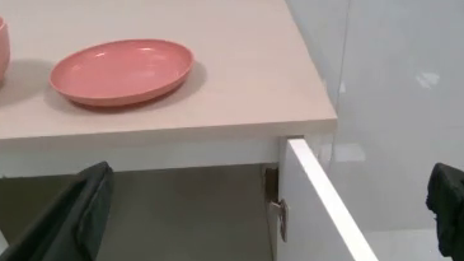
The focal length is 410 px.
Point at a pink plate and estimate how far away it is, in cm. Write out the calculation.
Position in the image: (126, 71)
Opposite edges: (50, 81), (191, 65)
Apparent size = sqrt((191 - 50)^2 + (81 - 65)^2) = 142 px
True size: about 16.1 cm
Distance from the camera = focal length * true size / apparent size = 410 * 16.1 / 142 = 46.5 cm
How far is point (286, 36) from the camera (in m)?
0.580
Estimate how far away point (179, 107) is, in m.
0.442
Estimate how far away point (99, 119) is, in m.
0.430
